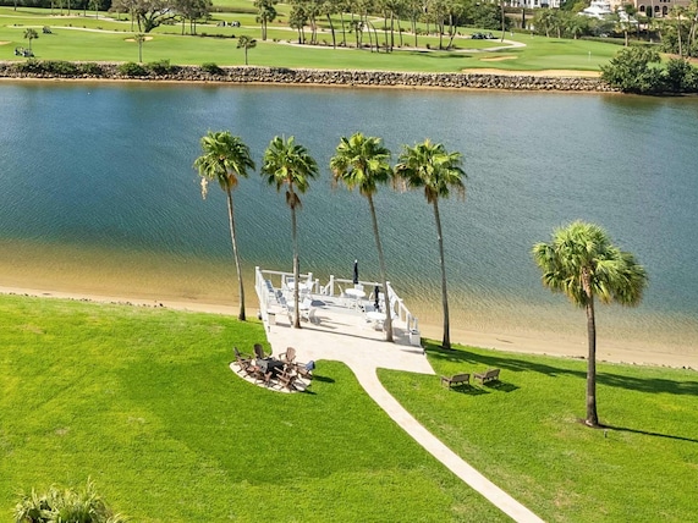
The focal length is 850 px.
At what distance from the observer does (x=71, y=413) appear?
30.8 metres

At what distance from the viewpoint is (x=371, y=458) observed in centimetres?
2919

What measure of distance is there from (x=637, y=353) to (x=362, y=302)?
1554 centimetres

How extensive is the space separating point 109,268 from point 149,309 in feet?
45.0

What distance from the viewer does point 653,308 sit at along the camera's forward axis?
170 ft

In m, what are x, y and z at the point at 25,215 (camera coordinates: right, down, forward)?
(-24.68, -3.49, 64.52)

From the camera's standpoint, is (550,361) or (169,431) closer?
(169,431)

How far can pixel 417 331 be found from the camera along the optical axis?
39.9m

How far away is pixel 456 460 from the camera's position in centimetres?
2954

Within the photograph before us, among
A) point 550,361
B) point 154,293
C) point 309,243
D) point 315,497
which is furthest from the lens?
point 309,243

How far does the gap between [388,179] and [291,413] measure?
1214cm

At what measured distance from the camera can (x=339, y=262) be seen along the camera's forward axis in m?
56.5

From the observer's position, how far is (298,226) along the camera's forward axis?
63.2 meters

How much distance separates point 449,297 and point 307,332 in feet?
47.1

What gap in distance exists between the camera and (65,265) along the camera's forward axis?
5508cm

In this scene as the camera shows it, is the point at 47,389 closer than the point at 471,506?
No

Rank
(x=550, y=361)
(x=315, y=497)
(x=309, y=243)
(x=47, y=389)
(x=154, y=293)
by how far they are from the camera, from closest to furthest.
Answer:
(x=315, y=497)
(x=47, y=389)
(x=550, y=361)
(x=154, y=293)
(x=309, y=243)

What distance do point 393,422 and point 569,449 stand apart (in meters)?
6.50

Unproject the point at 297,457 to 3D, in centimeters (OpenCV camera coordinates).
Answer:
(-176, 671, 2897)

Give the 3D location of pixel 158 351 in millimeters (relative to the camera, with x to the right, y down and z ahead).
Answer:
(-8187, 3857, 36350)

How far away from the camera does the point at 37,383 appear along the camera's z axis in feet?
107

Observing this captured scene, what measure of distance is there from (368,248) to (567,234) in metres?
28.3
